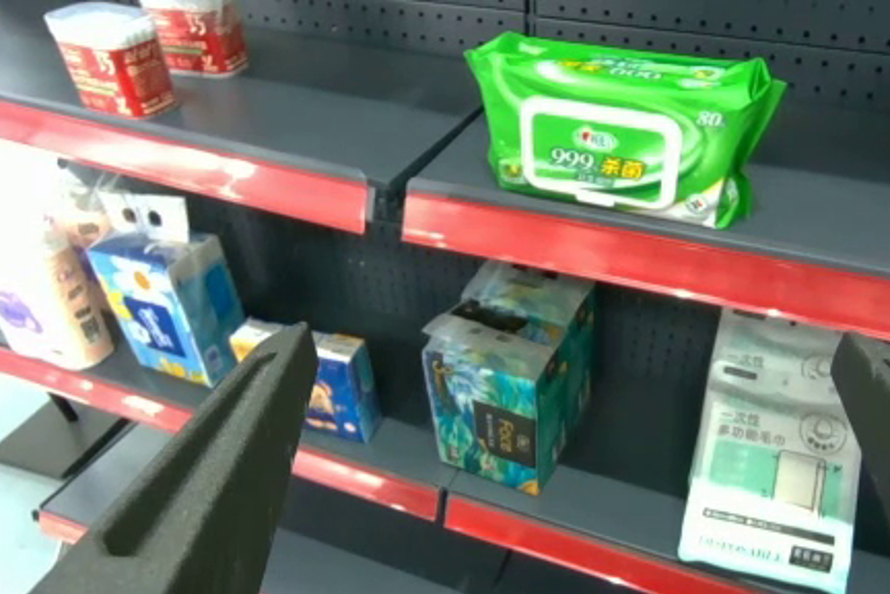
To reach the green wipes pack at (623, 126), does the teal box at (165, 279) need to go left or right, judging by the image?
right
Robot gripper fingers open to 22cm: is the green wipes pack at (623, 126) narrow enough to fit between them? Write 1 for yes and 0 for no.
1
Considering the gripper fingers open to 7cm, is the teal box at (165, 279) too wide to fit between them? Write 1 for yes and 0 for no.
1
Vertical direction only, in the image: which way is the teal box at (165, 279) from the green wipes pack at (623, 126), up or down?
down
